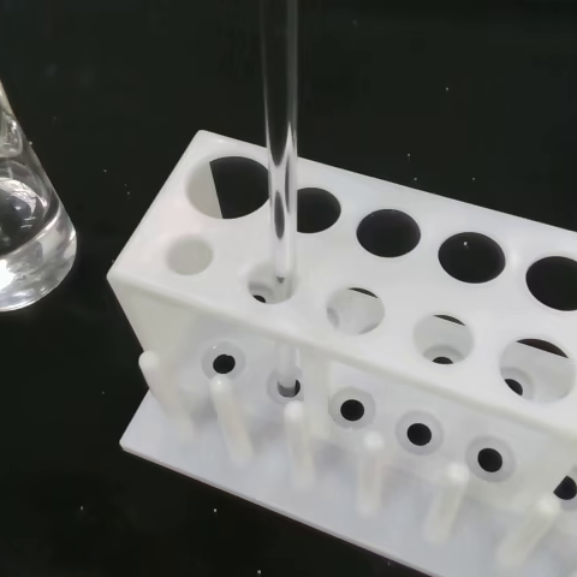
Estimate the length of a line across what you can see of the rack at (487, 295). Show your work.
Actual size ≈ 13.2 cm
Edge pixels: (360, 545), (454, 199)
Size in pixels = √((454 - 360)² + (545 - 199)²) = 359 px
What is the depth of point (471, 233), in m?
0.245
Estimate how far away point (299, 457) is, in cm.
26.0
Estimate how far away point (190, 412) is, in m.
0.292
